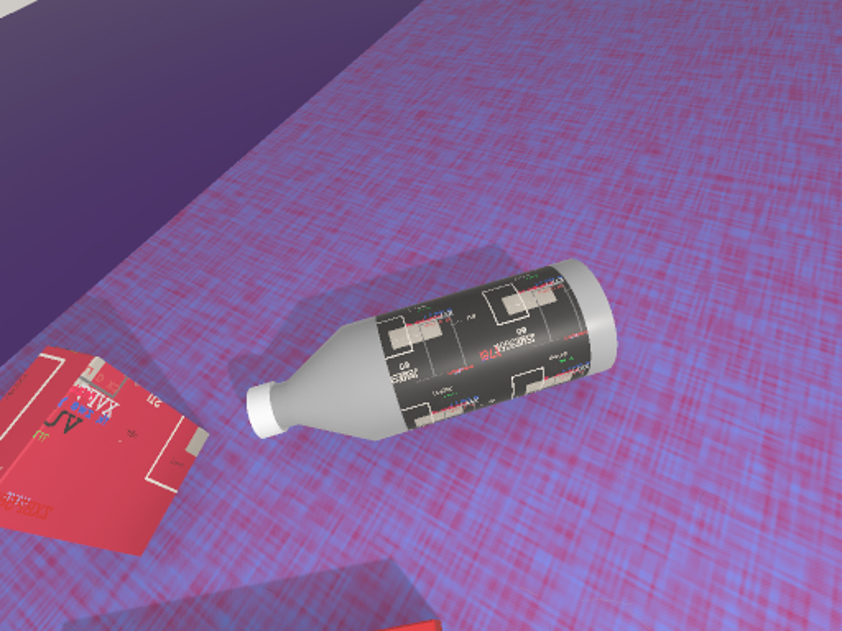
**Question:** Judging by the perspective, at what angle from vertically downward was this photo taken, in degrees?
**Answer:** 36

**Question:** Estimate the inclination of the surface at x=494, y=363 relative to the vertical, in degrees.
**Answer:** 42

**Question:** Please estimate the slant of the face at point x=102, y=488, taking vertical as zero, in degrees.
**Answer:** 0

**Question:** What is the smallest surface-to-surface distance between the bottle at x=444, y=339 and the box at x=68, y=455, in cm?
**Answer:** 4.6

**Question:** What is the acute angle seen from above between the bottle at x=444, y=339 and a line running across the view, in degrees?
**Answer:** 15

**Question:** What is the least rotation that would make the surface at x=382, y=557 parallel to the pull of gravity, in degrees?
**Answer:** 90

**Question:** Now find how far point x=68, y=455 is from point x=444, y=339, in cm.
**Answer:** 18.3

